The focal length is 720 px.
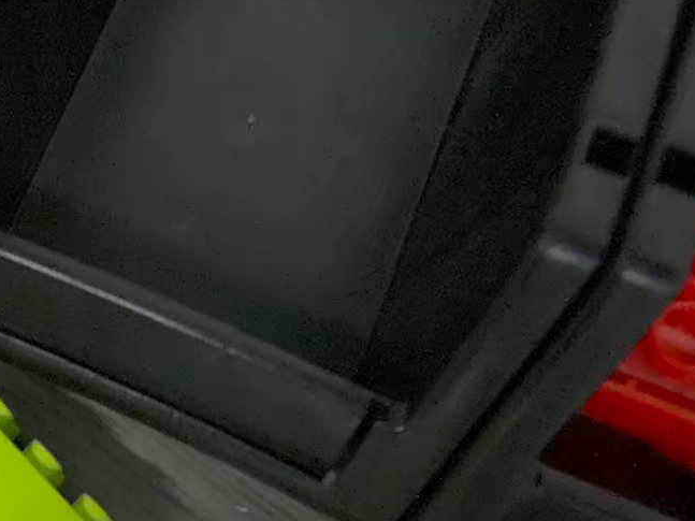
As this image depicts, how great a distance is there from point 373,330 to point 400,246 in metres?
0.024

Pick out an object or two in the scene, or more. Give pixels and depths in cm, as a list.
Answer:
- empty black bin [243, 116]: 21.5 cm

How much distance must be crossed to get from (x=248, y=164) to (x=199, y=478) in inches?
3.23

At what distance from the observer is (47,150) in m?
0.195

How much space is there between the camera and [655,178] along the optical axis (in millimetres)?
145

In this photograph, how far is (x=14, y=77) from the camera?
156 mm

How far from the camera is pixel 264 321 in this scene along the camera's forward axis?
0.197m

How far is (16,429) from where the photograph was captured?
0.153 metres

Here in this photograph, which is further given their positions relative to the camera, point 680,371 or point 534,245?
point 680,371

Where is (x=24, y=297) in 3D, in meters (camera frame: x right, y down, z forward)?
(-0.066, 0.006, 0.144)

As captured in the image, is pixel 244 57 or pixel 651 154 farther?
pixel 244 57

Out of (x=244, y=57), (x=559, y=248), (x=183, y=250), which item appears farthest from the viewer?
(x=244, y=57)

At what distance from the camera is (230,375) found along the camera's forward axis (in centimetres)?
14.9

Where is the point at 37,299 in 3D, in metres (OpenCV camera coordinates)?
(-0.063, 0.006, 0.144)

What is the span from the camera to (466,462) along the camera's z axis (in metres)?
0.148

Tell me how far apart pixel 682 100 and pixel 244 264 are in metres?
0.094

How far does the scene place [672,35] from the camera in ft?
0.501

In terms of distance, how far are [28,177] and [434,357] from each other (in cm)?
11.0
